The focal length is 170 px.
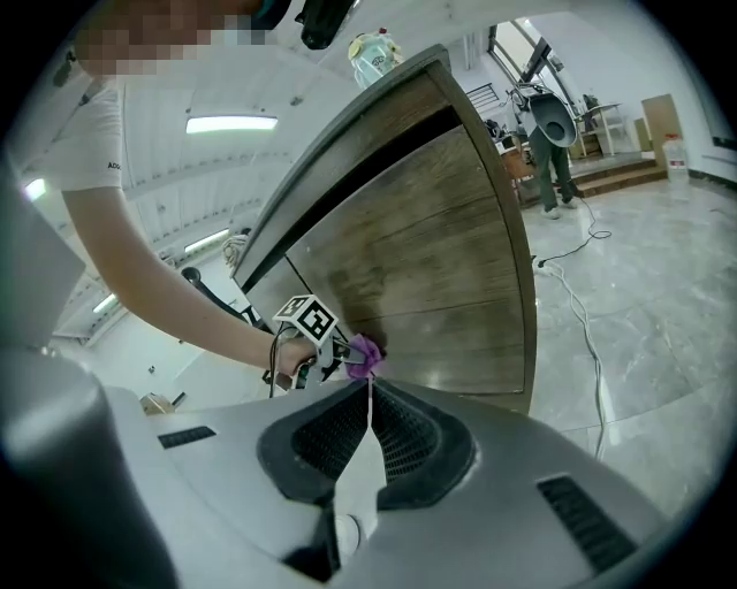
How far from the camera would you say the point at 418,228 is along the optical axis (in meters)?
0.201

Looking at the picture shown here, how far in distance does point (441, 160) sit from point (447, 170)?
0.012 metres

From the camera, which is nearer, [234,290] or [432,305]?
[432,305]

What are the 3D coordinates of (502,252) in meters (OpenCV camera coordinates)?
(0.152, -0.048, 0.168)

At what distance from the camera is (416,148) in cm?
15.3

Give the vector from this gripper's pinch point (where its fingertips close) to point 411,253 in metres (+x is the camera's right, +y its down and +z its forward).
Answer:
(0.063, -0.107, 0.117)

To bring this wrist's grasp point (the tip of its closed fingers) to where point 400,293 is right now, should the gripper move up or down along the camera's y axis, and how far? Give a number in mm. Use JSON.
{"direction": "up", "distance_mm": 54}

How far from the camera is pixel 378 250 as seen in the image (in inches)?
9.60

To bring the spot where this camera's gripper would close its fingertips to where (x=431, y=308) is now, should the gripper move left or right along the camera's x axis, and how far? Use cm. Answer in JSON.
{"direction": "right", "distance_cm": 10.1}

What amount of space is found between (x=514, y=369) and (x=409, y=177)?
1.123 ft

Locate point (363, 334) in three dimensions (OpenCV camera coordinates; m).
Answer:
(-0.013, 0.086, 0.371)

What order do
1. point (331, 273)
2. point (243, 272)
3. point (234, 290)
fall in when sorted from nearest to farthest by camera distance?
point (331, 273) < point (243, 272) < point (234, 290)

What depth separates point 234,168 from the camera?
2041 millimetres

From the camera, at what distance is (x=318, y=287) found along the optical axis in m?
0.351

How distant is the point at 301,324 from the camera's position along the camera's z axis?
264 mm

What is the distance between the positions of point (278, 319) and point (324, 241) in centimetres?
15.5

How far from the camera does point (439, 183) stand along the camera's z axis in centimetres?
16.2

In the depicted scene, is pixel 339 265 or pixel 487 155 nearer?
pixel 487 155

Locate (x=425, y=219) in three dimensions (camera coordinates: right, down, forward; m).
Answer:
(0.066, -0.089, 0.191)

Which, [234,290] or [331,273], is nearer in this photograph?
[331,273]

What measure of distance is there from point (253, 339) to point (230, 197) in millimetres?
4448

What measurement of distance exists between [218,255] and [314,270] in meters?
5.654

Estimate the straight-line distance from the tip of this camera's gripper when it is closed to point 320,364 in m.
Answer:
0.195

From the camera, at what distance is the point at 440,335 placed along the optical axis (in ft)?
0.908

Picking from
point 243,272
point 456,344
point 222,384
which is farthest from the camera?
point 222,384

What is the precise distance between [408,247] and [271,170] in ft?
14.297

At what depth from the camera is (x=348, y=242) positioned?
0.259 metres
